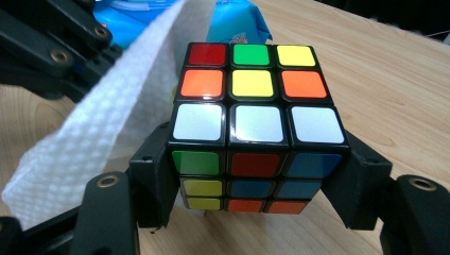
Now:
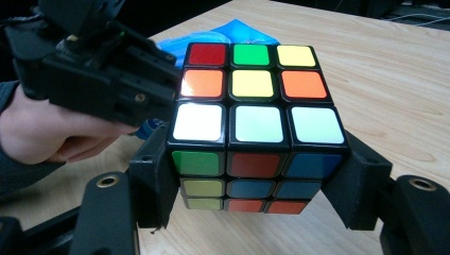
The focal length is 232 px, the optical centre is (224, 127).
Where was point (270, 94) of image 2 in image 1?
moved
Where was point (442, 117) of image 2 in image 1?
[403, 107]
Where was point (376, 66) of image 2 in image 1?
[348, 54]
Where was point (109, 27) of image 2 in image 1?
out of view
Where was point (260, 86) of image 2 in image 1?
moved
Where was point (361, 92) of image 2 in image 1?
[332, 76]
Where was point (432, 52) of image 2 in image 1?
[399, 49]
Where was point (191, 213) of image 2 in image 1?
hidden
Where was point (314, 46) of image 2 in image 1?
[291, 27]
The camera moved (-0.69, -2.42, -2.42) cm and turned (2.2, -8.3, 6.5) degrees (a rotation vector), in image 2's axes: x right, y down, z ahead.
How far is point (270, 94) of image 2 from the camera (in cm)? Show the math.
In image 1: it moved, so can't triangulate
Estimated depth ≈ 8.0 cm
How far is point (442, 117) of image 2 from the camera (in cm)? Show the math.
In image 1: (403, 107)
Lens distortion: small
Without the rotation = (403, 107) rotated by (-2.2, 8.3, -6.5) degrees = (459, 89)
Shift in y = 89 − 117 = -28 px
Pixels from centre = 89 − 127 = -38 px
Depth = (focal length × move down − pixels from centre × move ahead) / shift = (232 × (-2.42) − (-38) × (-2.42)) / (-28) = (-561.44 − 91.96) / (-28) = -653.4 / (-28) = 23.3 cm
